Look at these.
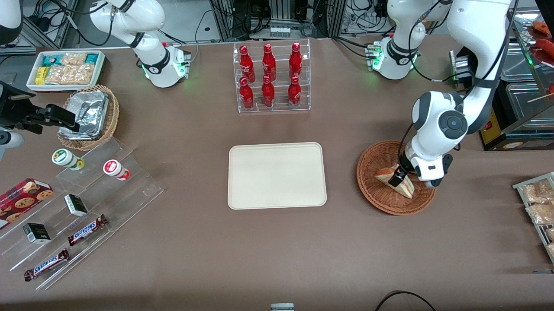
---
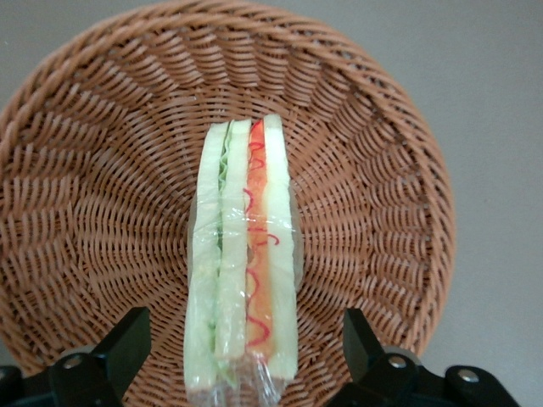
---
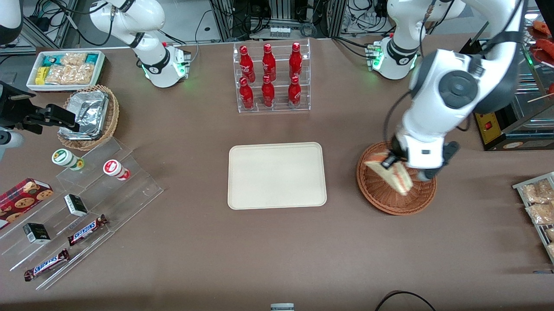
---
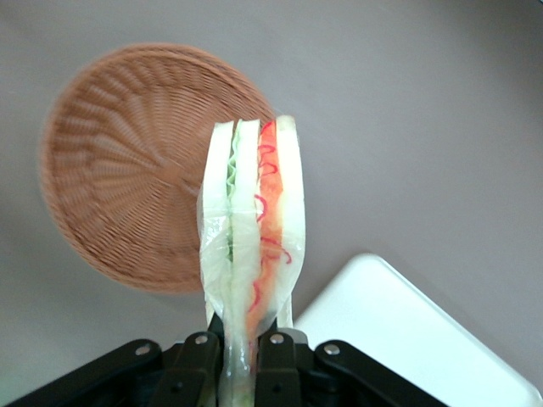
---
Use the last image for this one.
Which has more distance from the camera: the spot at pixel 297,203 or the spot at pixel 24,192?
spot at pixel 24,192
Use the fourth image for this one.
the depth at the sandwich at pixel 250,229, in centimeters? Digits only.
13.8
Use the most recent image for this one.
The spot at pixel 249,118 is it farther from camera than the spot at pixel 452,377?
no
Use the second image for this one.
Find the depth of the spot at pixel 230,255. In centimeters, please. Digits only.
15.2
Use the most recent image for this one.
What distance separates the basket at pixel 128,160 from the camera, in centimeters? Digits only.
42.8
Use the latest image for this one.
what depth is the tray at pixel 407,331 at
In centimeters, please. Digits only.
47.5
